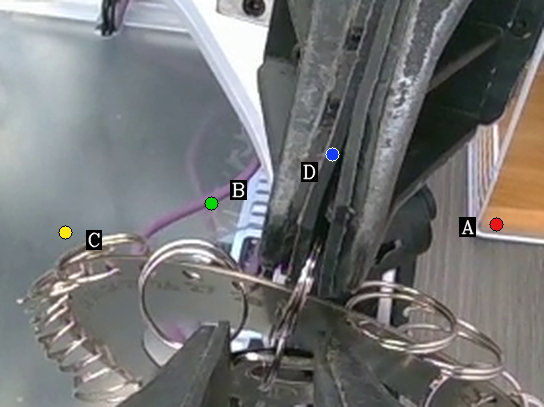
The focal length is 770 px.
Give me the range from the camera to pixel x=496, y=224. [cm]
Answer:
59.1
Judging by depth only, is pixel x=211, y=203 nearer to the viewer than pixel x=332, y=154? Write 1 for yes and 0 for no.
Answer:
0
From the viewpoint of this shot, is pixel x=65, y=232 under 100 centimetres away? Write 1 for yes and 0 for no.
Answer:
1
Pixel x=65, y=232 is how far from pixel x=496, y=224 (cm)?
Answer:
33.6
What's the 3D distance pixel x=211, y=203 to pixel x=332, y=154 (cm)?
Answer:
46.5
